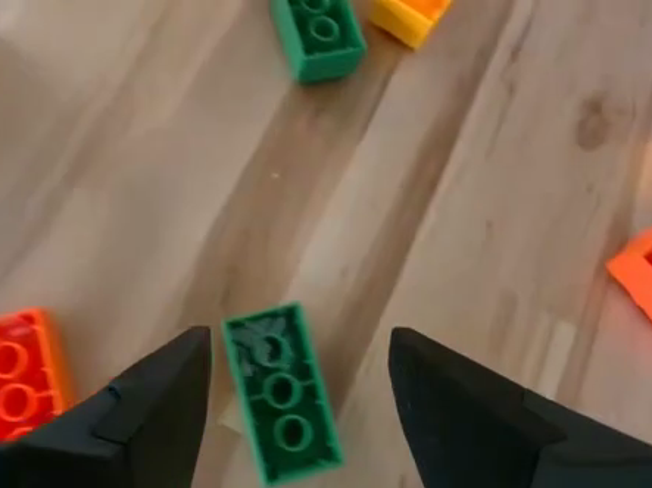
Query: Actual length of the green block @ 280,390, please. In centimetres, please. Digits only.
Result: 6.4
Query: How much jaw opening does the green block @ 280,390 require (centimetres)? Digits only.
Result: 3.3
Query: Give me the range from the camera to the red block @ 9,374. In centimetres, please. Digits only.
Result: 17.6
